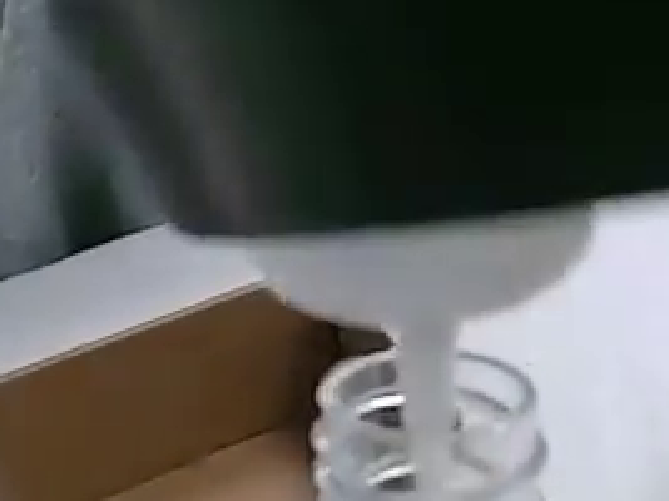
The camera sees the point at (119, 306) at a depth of 44.2 centimetres.
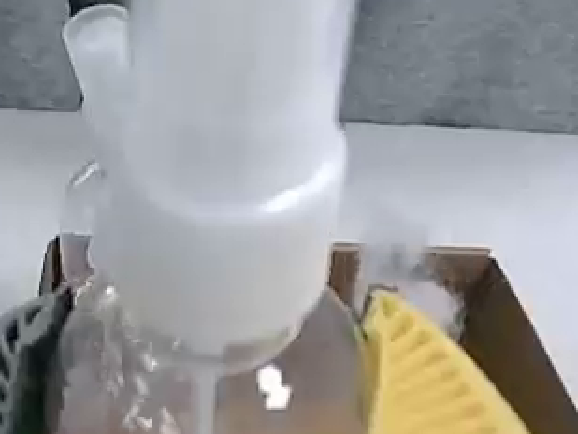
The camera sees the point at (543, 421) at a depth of 26.6 centimetres.
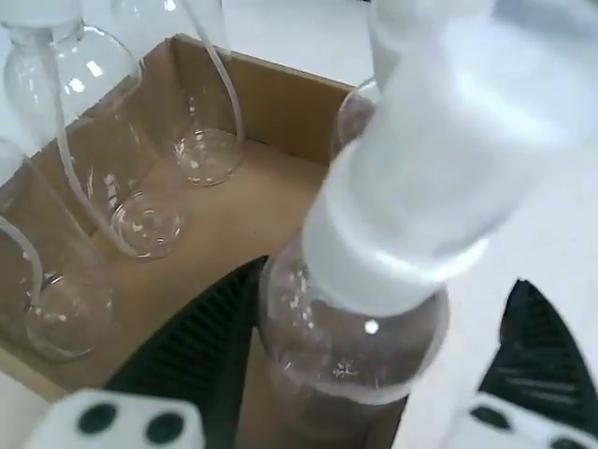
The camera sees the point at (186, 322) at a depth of 9.3 centimetres.
